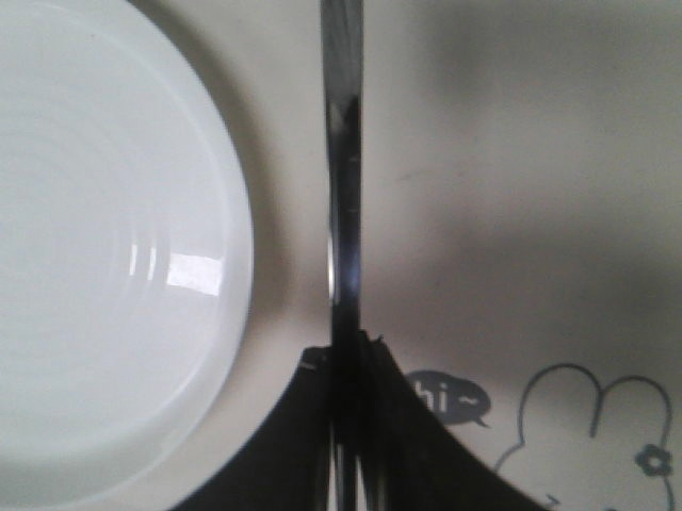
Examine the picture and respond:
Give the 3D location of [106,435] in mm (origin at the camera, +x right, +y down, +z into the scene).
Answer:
(-85, 71, 194)

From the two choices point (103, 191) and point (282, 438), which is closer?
point (282, 438)

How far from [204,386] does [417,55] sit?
135mm

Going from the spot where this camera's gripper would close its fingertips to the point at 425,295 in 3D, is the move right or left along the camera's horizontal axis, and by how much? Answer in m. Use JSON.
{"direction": "right", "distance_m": 0.027}

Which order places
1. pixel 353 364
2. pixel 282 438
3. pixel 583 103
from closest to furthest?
pixel 282 438 → pixel 353 364 → pixel 583 103

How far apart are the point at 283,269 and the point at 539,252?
0.086 meters

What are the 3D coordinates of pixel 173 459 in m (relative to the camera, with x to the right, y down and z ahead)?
(-0.061, 0.080, 0.195)

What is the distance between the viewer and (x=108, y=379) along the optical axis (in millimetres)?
194

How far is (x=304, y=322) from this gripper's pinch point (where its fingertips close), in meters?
0.069

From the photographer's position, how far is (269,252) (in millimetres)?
182

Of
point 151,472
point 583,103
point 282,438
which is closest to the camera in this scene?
point 282,438

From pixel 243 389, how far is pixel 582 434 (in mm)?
117

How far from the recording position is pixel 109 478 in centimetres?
18.9

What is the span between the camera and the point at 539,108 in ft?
0.559

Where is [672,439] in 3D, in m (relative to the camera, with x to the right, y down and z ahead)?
(0.111, 0.065, 0.175)

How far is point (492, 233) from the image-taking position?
0.175m

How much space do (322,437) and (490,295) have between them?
11.4 cm

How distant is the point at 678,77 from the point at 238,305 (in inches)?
6.21

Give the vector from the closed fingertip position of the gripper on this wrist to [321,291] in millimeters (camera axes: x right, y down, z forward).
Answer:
(-9, -15, 65)

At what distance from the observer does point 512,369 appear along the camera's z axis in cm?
17.9

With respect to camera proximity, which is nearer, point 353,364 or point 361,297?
point 353,364

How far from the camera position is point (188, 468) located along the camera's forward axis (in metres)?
0.195

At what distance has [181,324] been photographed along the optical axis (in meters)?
0.186

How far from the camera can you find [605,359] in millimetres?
176

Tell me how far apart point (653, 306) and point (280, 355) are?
12.5 cm

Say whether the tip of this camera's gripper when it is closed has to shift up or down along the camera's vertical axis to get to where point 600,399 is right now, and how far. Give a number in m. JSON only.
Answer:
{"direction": "down", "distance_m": 0.020}
